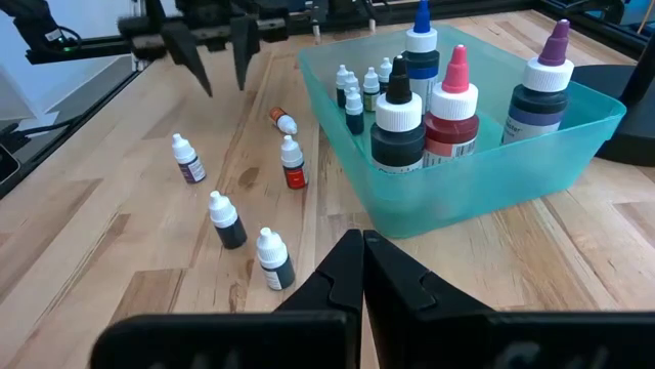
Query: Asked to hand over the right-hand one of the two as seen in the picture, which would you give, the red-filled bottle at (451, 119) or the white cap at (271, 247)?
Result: the red-filled bottle
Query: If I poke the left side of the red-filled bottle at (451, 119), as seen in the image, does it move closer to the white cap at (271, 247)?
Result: no
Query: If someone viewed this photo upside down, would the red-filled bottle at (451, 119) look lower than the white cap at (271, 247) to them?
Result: yes
